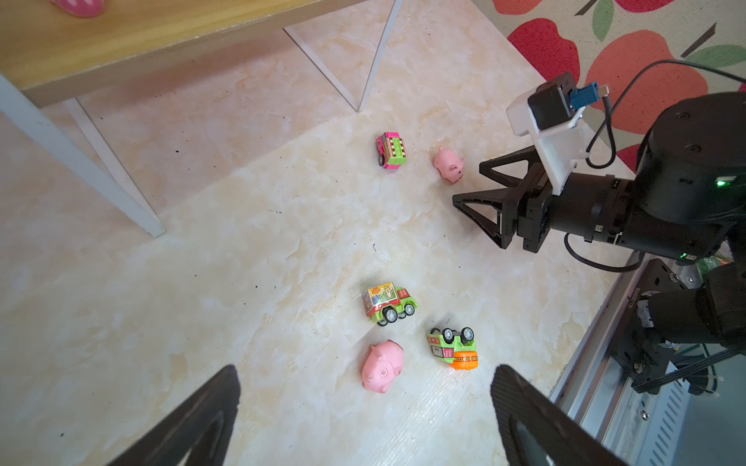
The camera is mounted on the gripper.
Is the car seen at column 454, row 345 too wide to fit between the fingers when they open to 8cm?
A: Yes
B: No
B: No

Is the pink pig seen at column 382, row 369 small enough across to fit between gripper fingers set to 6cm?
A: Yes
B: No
A: Yes

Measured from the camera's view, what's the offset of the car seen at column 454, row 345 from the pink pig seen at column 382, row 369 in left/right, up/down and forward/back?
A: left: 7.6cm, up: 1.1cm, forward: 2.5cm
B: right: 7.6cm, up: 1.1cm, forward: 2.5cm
B: right: 7.6cm, up: 1.1cm, forward: 2.5cm

